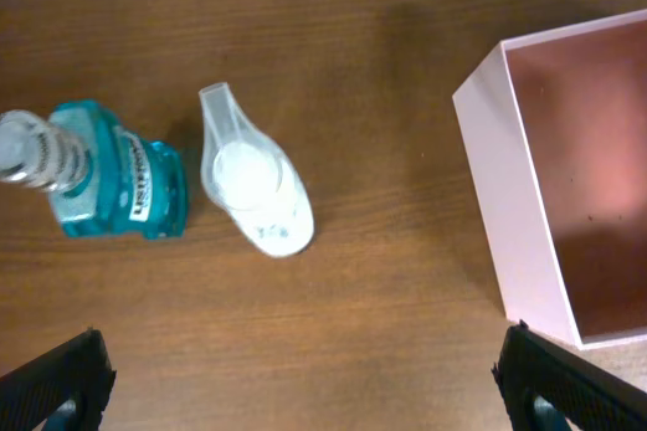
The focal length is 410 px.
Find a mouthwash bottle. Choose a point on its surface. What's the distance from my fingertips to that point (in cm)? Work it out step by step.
Where the fingertips would meet: pixel (304, 351), depth ~ 9.5 cm
Mouthwash bottle: pixel (109, 175), depth ~ 21.9 cm
Ahead = object depth - fingertip depth = 21.9 - 9.5 = 12.4 cm
Right of the fingertips ~ -10.8 cm
Down from the fingertips ~ -5.2 cm
Total distance = sqrt(ahead**2 + right**2 + down**2) = sqrt(12.4**2 + (-10.8)**2 + (-5.2)**2) = 17.2 cm
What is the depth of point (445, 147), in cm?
33.6
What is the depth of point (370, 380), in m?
0.323
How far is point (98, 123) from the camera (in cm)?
21.8
